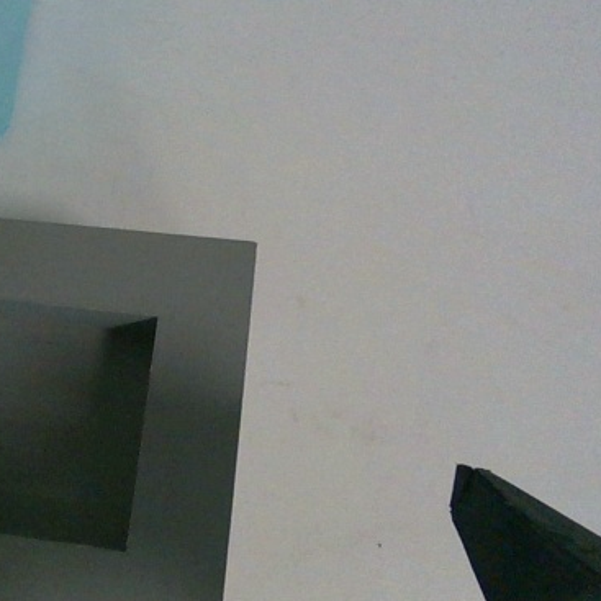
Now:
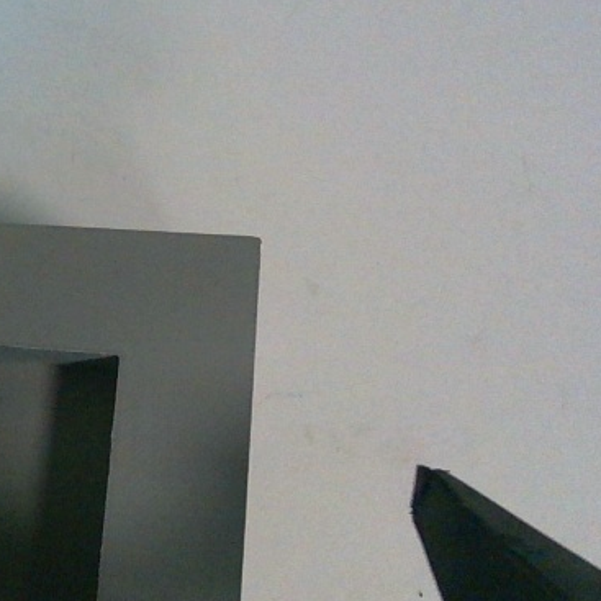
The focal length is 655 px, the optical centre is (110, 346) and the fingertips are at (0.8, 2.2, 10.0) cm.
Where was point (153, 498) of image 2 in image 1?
[179, 409]
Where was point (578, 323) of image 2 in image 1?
[510, 334]
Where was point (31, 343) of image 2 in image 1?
[97, 306]
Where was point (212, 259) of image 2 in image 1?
[220, 256]
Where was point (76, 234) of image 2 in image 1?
[124, 234]
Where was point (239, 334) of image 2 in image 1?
[238, 307]
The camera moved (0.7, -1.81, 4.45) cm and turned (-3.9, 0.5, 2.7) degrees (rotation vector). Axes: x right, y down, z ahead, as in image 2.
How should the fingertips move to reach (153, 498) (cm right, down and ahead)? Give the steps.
Same point in image 1: (179, 409)
Lens distortion: small
Corrected for the turn = (179, 409) rotated by (3.9, -0.5, -2.7) degrees = (175, 361)
Shift in y = 361 − 498 = -137 px
Pixels from centre = 361 − 346 = 15 px
Depth = (focal length × move down − pixels from centre × move ahead) ÷ shift = (655 × (-1.81) − 15 × 4.45) ÷ (-137) = (-1185.55 − 66.75) ÷ (-137) = -1252.3 ÷ (-137) = 9.1 cm
Right of the camera = (x − centre x) × depth ÷ focal length = (153 − 110) × 9.1 ÷ 655 = 0.6 cm
Down from the camera = (y − centre y) × depth ÷ focal length = (498 − 346) × 9.1 ÷ 655 = 2.1 cm
From the fingertips = (right, down, depth) − fingertips = (0.6, 2.1, 9.1) − (0.8, 2.2, 10.0) = (-0.2, -0.1, -0.9) cm
Between the fingers? yes
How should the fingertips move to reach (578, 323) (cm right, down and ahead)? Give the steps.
Same point in image 1: (510, 334)
Lens distortion: small
Corrected for the turn = (510, 334) rotated by (3.9, -0.5, -2.7) degrees = (502, 271)
Shift in x = 502 − 578 = -76 px
Pixels from centre = 502 − 110 = 392 px
Depth = (focal length × move right − pixels from centre × move ahead) ÷ shift = (655 × 0.7 − 392 × 4.45) ÷ (-76) = (458.5 − 1744.4) ÷ (-76) = -1285.9 ÷ (-76) = 16.9 cm
Right of the camera ≈ 12.3 cm
Down from the camera ≈ -0.6 cm
From the fingertips = (right, down, depth) − fingertips = (12.3, -0.6, 16.9) − (0.8, 2.2, 10.0) = (11.5, -2.8, 6.9) cm
Between the fingers? no
